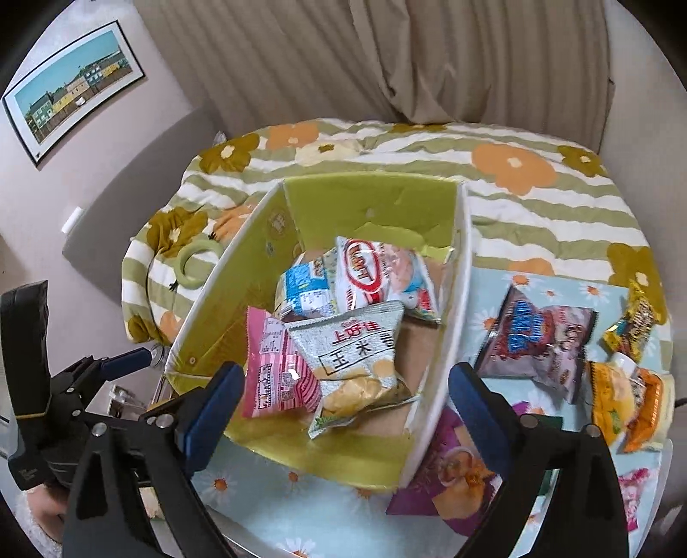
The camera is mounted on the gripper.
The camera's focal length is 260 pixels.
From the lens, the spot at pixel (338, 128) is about 103.8 cm away.
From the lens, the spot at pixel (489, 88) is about 78.2 cm away.
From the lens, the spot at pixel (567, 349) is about 18.1 cm away.
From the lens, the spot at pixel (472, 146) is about 72.3 cm away.
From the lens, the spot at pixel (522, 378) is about 23.8 cm away.
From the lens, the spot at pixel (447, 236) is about 31.8 cm away.
